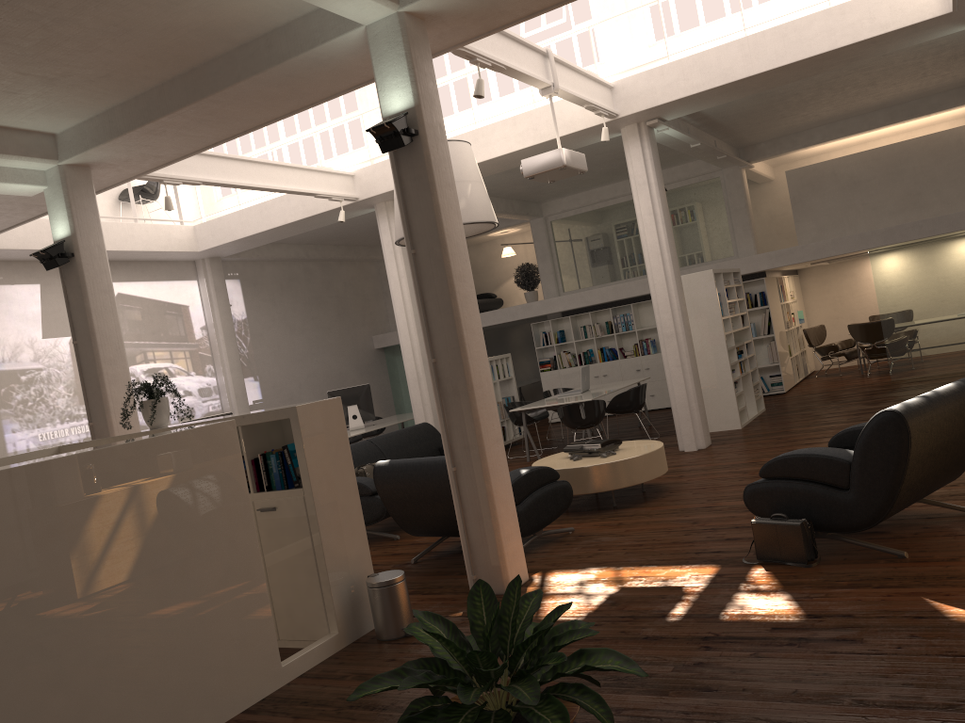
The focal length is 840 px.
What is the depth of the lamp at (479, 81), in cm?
851.8
